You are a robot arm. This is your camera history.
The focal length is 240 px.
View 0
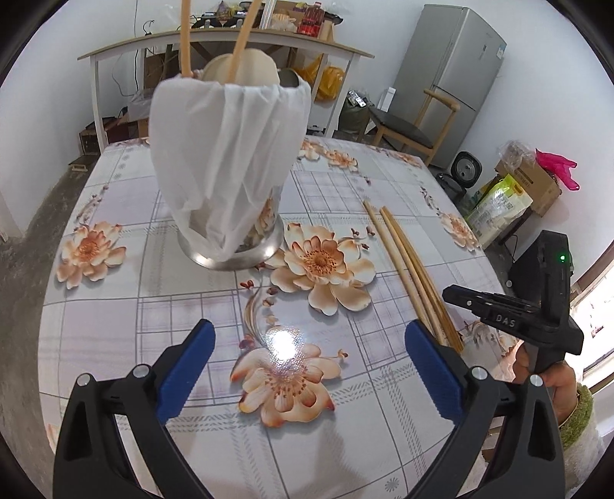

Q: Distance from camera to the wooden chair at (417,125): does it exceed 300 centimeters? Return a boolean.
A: False
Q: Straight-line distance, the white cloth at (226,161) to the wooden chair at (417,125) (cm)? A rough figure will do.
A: ~158 centimeters
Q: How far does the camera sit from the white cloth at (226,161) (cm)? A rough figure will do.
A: ~13 centimeters
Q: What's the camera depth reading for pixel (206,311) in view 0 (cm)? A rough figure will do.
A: ~19 centimeters
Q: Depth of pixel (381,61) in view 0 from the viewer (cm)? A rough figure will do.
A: ~152 centimeters
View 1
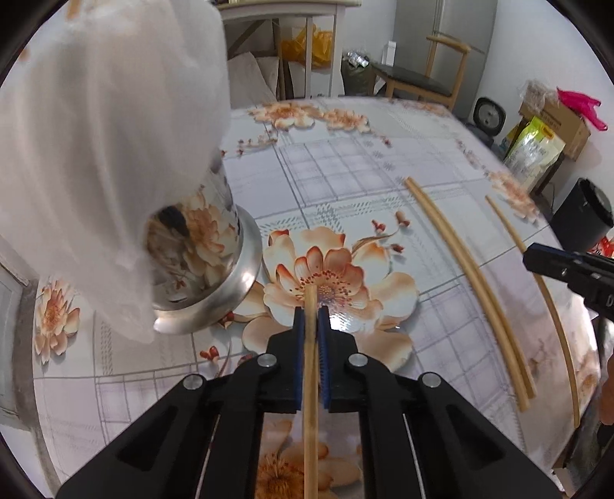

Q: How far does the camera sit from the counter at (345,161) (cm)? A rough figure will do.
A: ~23 centimeters
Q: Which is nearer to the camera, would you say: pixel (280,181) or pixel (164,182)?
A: Pixel (164,182)
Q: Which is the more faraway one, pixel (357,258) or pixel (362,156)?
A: Pixel (362,156)
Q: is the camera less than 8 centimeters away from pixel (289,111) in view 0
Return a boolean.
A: False
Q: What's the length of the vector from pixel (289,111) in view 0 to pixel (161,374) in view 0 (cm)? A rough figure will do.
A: ~15 centimeters
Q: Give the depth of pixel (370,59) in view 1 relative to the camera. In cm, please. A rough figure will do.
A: ~135 centimeters
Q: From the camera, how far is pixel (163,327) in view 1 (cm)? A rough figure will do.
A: ~13 centimeters
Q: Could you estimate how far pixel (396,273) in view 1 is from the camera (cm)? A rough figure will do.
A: ~16 centimeters
